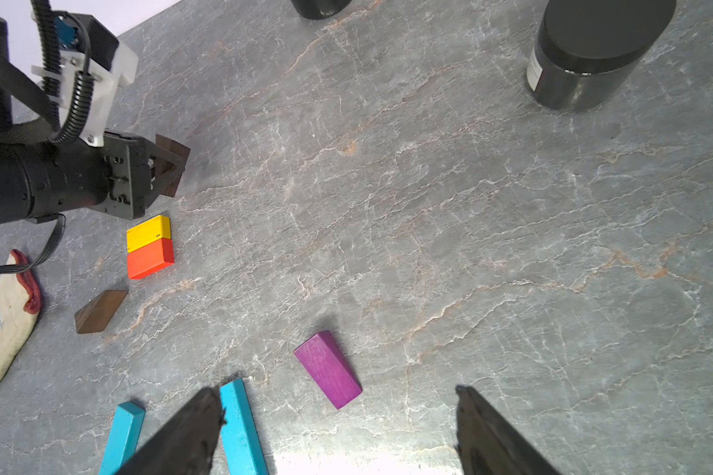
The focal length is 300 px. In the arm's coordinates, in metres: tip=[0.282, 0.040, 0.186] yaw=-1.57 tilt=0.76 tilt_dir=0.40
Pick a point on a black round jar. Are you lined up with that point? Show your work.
Black round jar: at (595, 45)
Where the gripper would land if lowered straight down: (403, 348)
Offset right in the image ≈ 0.140 m
Offset up in the image ≈ 0.192 m
Image right, in the arm's axes = (cos(yaw), sin(yaw)) = (cos(-1.57), sin(-1.57)) = (0.001, -1.000)
Image up, in the arm's axes = (-sin(yaw), cos(yaw)) = (1.000, 0.001)
Move = offset right × image right + offset up × image up = 0.140 × (0.001, -1.000) + 0.192 × (1.000, 0.001) = (0.192, -0.140) m
New position = tip + move = (0.282, 0.040) + (0.192, -0.140) = (0.474, -0.100) m
Distance to move = √(0.192² + (-0.140)²) = 0.238 m
Lined up (within 0.02 m)? 0.238 ≥ 0.02, so no
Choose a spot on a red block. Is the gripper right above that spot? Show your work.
Red block: at (151, 259)
Where the gripper would land if lowered straight down: (403, 348)
Offset right in the image ≈ -0.295 m
Offset up in the image ≈ 0.084 m
Image right, in the arm's axes = (cos(yaw), sin(yaw)) = (cos(-1.57), sin(-1.57)) = (0.001, -1.000)
Image up, in the arm's axes = (-sin(yaw), cos(yaw)) = (1.000, 0.001)
Move = offset right × image right + offset up × image up = -0.295 × (0.001, -1.000) + 0.084 × (1.000, 0.001) = (0.084, 0.295) m
New position = tip + move = (0.282, 0.040) + (0.084, 0.295) = (0.366, 0.335) m
Distance to move = √(0.084² + 0.295²) = 0.307 m
Lined up (within 0.02 m)? 0.307 ≥ 0.02, so no
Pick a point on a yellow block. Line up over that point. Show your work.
Yellow block: at (147, 232)
Where the gripper would land if lowered straight down: (403, 348)
Offset right in the image ≈ -0.308 m
Offset up in the image ≈ 0.117 m
Image right, in the arm's axes = (cos(yaw), sin(yaw)) = (cos(-1.57), sin(-1.57)) = (0.001, -1.000)
Image up, in the arm's axes = (-sin(yaw), cos(yaw)) = (1.000, 0.001)
Move = offset right × image right + offset up × image up = -0.308 × (0.001, -1.000) + 0.117 × (1.000, 0.001) = (0.117, 0.308) m
New position = tip + move = (0.282, 0.040) + (0.117, 0.308) = (0.399, 0.348) m
Distance to move = √(0.117² + 0.308²) = 0.329 m
Lined up already (within 0.02 m)? 0.329 ≥ 0.02, so no
